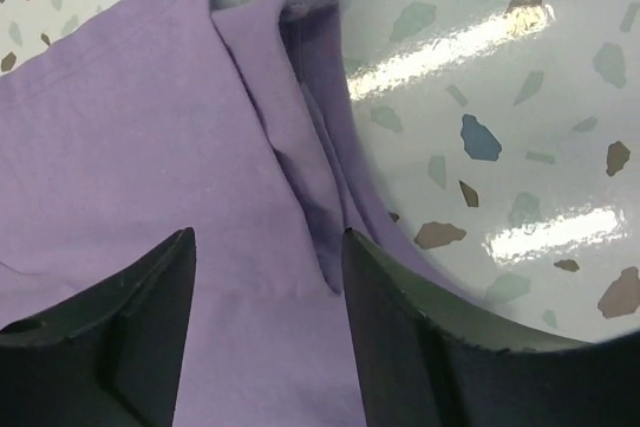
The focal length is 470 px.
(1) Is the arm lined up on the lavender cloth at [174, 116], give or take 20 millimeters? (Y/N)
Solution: N
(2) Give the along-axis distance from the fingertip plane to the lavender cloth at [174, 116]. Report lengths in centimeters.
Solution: 9
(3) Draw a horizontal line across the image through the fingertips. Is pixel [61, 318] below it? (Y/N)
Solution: Y
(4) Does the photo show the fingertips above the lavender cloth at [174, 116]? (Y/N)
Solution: N
